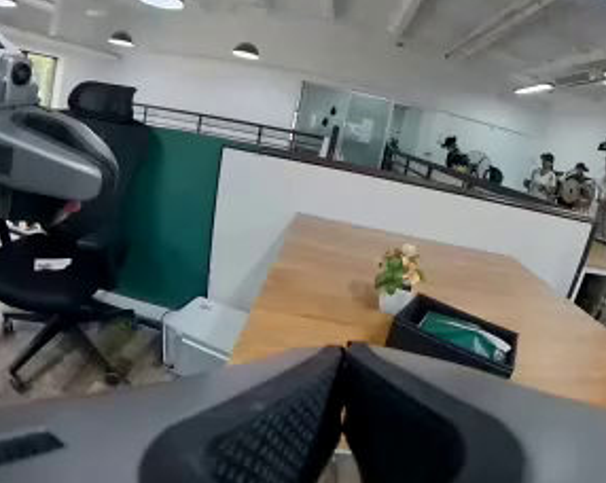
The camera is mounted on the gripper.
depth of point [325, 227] Roughly 124 centimeters.
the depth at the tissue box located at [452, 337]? Roughly 50 centimeters.
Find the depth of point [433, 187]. Roughly 129 centimeters.
